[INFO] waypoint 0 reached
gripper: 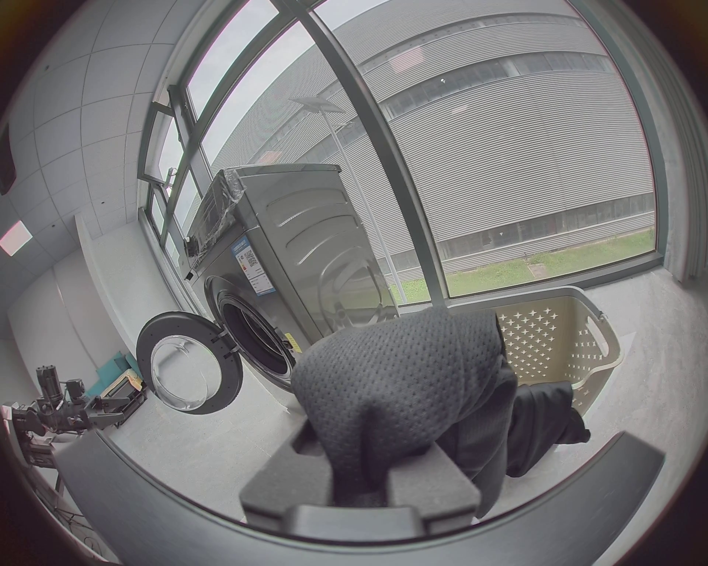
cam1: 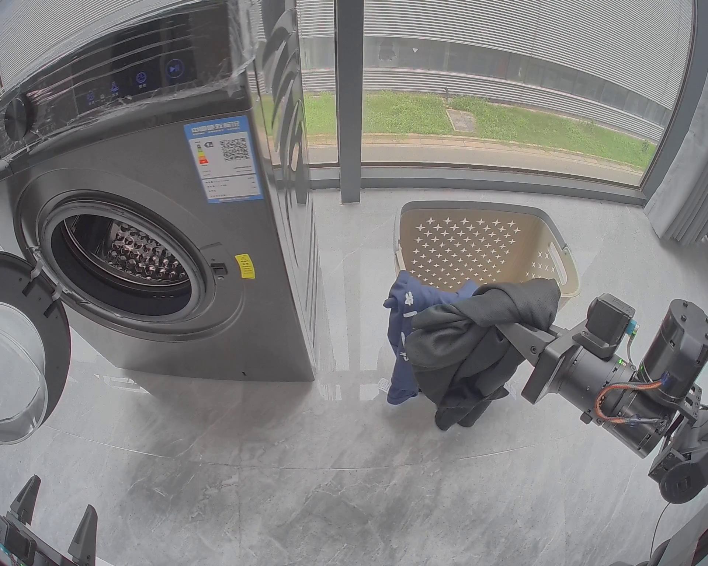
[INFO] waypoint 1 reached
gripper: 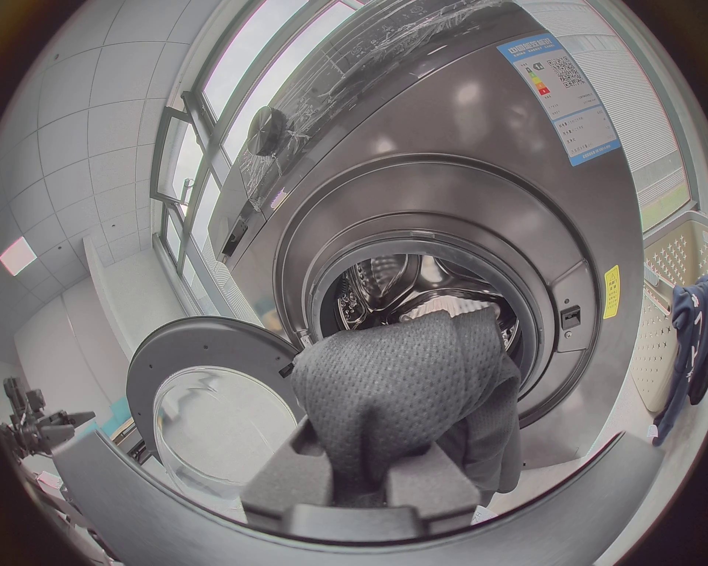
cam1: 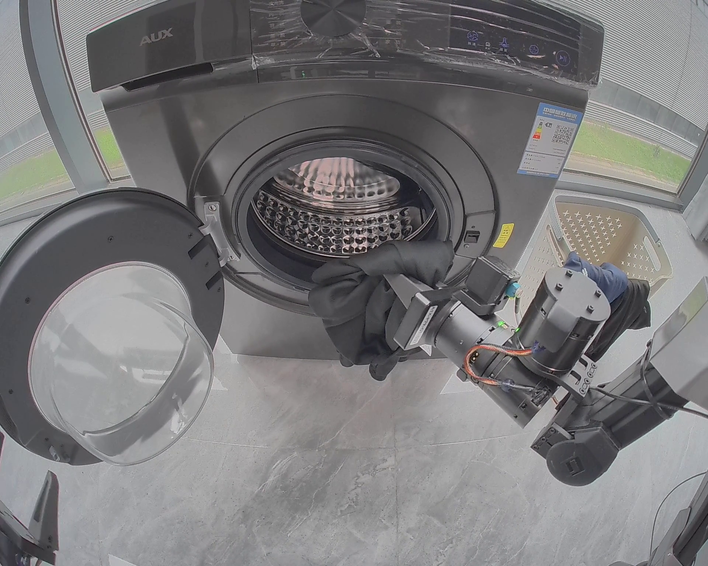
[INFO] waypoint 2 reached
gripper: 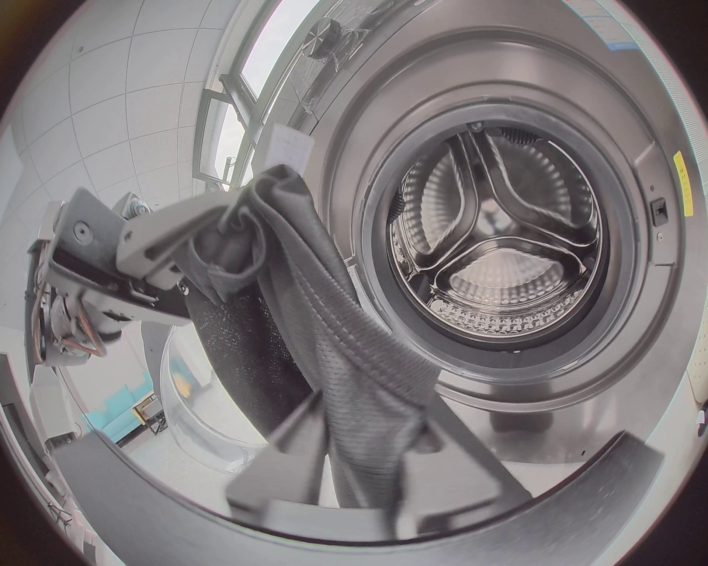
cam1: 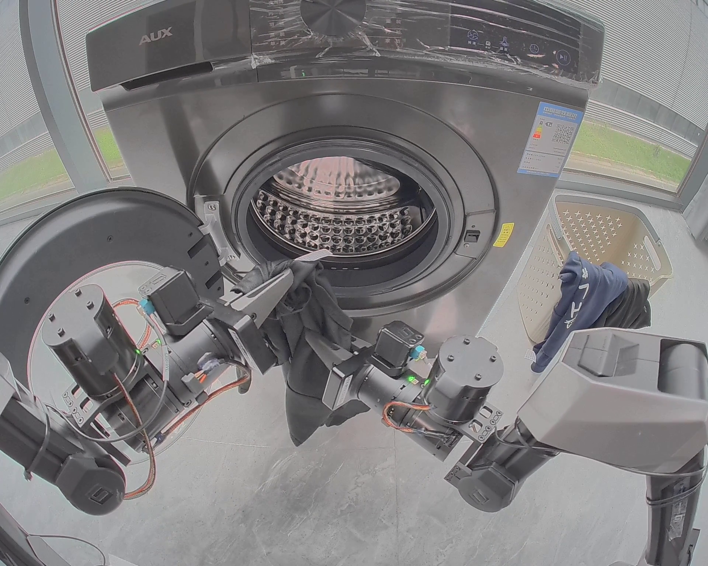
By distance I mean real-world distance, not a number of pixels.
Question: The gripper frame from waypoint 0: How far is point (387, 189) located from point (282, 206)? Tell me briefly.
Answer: Straight-line distance, point (387, 189) to point (282, 206): 66.0 centimetres.

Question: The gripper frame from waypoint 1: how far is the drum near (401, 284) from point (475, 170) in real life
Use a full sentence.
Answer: The distance separating point (475, 170) and the drum near (401, 284) is roughly 41.9 centimetres.

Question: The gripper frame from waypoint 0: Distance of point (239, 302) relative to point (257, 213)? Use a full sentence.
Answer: As the crow flies, point (257, 213) to point (239, 302) is 25.0 centimetres.

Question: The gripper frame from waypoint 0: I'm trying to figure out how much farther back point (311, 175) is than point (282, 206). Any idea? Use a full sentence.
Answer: With point (282, 206) set to zero depth, point (311, 175) sits at 8.8 centimetres.

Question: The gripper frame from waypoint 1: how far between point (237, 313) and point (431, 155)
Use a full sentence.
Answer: The 3D distance between point (237, 313) and point (431, 155) comes to 260.2 centimetres.

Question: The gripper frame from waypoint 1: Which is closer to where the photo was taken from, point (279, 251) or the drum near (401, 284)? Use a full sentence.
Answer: The nearer to the camera, of point (279, 251) and the drum near (401, 284), is point (279, 251).

